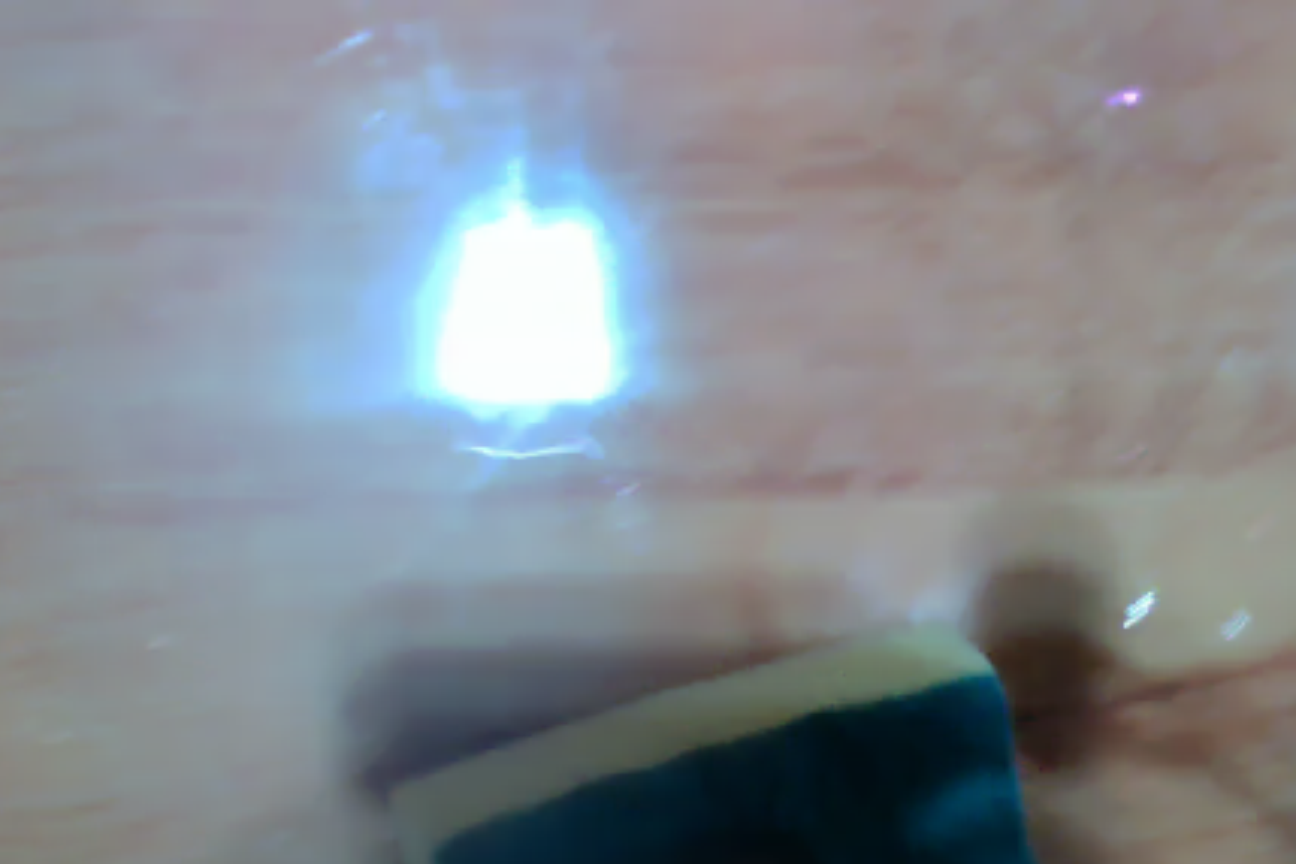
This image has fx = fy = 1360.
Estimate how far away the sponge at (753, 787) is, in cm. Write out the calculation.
Physical size ≈ 9.4 cm
Edges: (402, 844), (1013, 746)
Size in the image = √((1013 − 402)² + (844 − 746)²) = 619 px
Distance = focal length × physical size ÷ size in the image = 1360 × 9.4 ÷ 619 = 20.7 cm
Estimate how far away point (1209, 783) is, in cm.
25.1
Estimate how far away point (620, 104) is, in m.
0.240
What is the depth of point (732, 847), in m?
0.202
